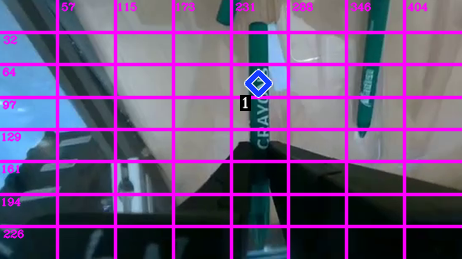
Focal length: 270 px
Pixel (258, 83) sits 9.9 cm from the camera.
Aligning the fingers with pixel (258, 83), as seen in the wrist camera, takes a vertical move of 2.9 cm up.
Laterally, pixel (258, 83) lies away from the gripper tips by 0.3 cm to the left.
